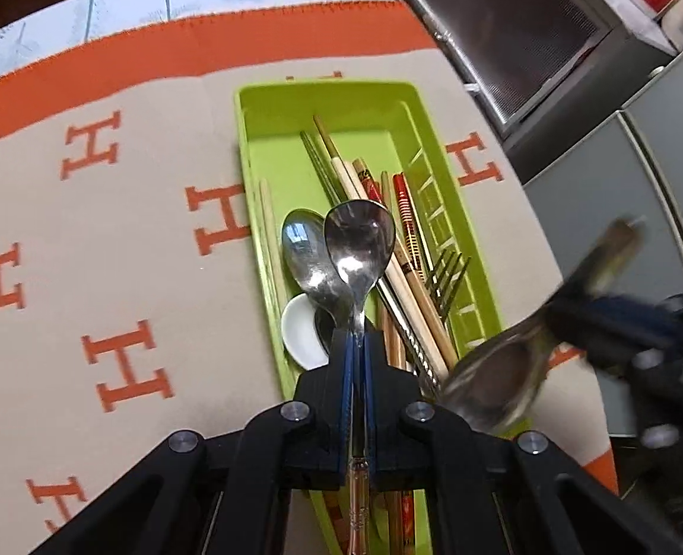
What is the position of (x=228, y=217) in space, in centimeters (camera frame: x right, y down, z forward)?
(-6.8, -3.5, 21.1)

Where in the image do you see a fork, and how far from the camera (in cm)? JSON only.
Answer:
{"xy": [450, 271], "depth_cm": 20.8}

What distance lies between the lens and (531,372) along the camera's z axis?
0.126m

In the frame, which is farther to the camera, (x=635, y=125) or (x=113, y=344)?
(x=635, y=125)

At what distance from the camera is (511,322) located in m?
0.229

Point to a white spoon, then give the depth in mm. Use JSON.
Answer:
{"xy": [301, 333], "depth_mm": 175}

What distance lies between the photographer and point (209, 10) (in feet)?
0.842

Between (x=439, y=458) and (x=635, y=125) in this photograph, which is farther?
(x=635, y=125)

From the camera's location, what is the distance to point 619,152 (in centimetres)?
41.4

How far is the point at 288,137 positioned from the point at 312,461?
0.206m

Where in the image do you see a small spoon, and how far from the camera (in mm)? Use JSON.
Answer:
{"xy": [356, 247], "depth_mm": 131}

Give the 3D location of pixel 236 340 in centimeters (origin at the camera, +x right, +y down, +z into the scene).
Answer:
(-5.8, 3.5, 19.5)

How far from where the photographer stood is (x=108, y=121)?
205 mm

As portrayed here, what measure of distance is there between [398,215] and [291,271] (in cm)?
8.4

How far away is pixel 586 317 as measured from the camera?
0.104m

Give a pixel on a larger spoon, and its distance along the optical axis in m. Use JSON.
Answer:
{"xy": [500, 378], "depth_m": 0.131}

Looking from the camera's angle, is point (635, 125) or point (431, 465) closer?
point (431, 465)

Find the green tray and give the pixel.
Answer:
(251, 146)

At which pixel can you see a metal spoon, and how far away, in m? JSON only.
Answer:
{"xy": [307, 253], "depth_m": 0.189}

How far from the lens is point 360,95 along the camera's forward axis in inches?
8.42

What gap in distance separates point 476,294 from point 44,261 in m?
0.263

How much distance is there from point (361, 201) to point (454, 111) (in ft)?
0.618

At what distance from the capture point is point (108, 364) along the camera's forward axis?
0.567ft
